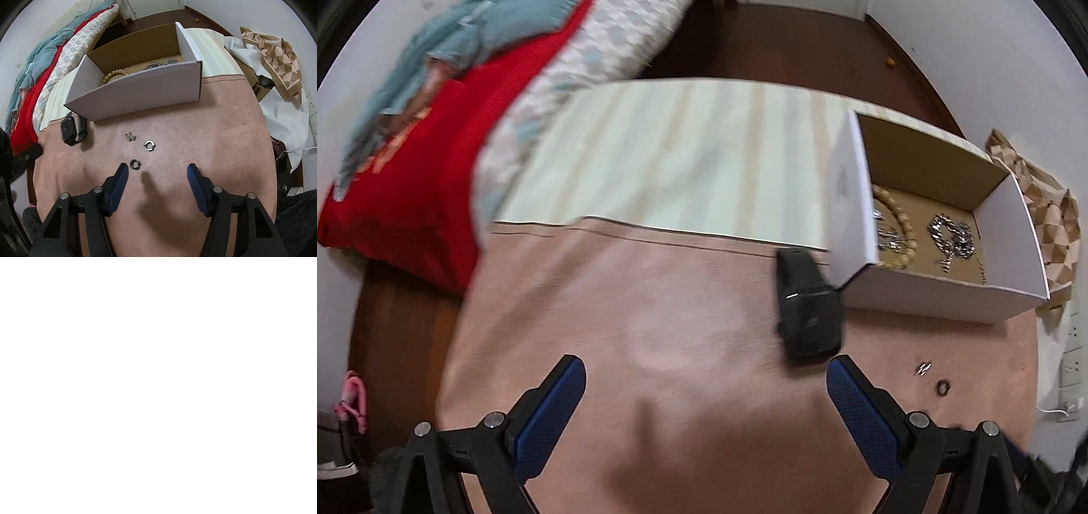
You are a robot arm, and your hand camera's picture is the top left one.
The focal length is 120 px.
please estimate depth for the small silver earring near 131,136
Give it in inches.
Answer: 6.4
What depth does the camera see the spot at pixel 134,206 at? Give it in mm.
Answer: 135
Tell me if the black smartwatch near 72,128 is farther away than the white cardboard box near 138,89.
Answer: yes
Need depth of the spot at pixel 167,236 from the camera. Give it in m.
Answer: 0.112
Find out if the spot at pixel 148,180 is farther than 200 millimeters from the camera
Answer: no
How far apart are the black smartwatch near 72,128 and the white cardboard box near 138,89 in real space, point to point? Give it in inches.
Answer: 4.5
